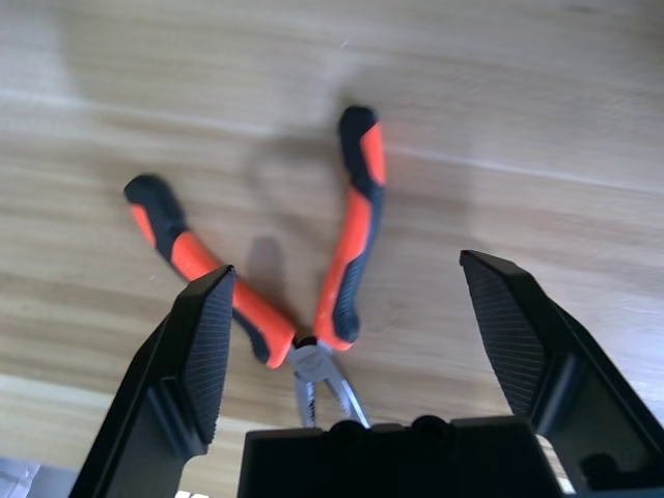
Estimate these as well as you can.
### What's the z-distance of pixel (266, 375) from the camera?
About 200mm.

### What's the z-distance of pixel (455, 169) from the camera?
About 160mm.

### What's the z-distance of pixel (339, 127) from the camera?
About 157mm.

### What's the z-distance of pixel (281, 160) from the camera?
About 167mm.

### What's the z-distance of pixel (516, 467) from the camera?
About 60mm.

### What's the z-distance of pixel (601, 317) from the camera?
About 170mm.

